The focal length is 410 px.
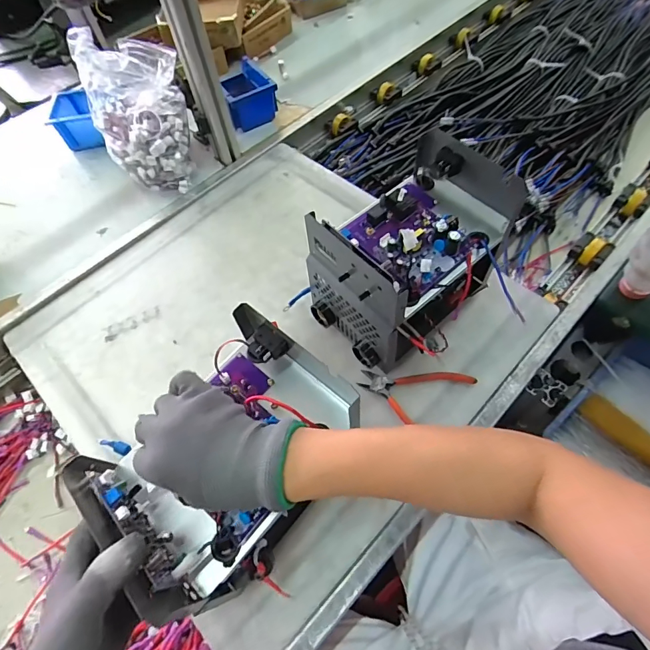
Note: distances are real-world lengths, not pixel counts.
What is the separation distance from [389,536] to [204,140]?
0.76m

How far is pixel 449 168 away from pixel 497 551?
48.2cm

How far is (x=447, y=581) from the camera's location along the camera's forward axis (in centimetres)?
53.3

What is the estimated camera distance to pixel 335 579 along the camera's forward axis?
45.5cm

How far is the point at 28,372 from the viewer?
607 mm

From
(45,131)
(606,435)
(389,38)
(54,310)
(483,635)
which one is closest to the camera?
(483,635)

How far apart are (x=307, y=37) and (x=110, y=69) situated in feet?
1.78

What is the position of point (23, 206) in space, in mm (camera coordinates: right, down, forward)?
(-579, -228, 794)

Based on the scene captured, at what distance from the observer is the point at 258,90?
0.79 meters

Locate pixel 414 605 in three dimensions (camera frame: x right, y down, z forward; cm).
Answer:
(11.4, 35.8, 52.8)

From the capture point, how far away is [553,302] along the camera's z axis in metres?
0.59

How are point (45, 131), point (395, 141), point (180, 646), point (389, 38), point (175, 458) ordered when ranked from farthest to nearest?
point (389, 38) > point (45, 131) > point (395, 141) > point (180, 646) > point (175, 458)

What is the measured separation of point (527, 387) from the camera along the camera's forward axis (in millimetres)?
550

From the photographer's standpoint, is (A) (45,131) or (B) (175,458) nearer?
(B) (175,458)

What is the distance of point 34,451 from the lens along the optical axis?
61.4 centimetres

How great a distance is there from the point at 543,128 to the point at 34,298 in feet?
3.21

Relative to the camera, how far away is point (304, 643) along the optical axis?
1.376ft

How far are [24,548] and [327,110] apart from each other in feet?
2.99

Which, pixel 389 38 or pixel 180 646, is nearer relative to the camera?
pixel 180 646

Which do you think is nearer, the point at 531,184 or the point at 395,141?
the point at 531,184

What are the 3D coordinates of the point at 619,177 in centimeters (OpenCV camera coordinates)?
(54.7, -27.4, 76.8)

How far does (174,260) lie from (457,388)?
48.7 centimetres

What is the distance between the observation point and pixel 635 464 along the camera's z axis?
0.56m
